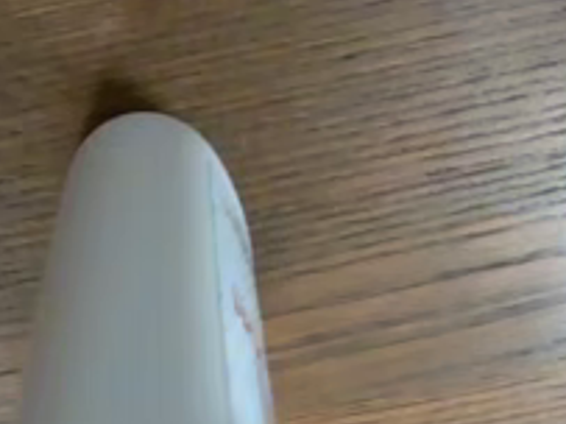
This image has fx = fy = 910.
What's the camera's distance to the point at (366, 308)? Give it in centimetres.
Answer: 16.9 centimetres
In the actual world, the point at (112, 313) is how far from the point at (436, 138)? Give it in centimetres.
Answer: 7.4 centimetres
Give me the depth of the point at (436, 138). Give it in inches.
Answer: 6.1 inches
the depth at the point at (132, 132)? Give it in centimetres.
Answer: 13.6 centimetres
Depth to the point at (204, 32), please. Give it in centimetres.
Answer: 13.9 centimetres
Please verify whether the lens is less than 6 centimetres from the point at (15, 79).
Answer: no
